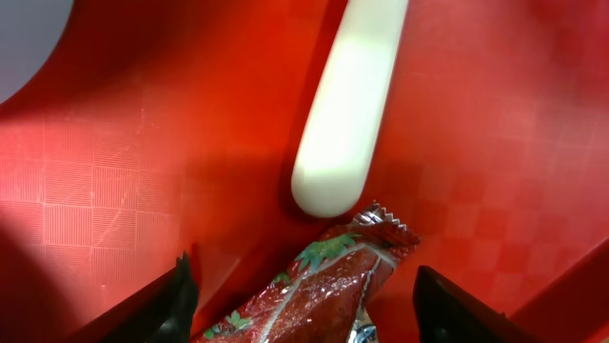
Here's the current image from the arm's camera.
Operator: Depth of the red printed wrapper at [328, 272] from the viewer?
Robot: Around 9.0 centimetres.
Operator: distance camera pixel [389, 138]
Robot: 9.8 centimetres or so.
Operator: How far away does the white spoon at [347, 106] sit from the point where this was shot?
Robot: 8.5 centimetres or so.
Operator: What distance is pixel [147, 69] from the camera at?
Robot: It's 8.5 centimetres away.
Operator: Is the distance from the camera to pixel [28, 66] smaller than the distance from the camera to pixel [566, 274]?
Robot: yes
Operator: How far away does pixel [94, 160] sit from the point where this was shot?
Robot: 8.7 centimetres from the camera.
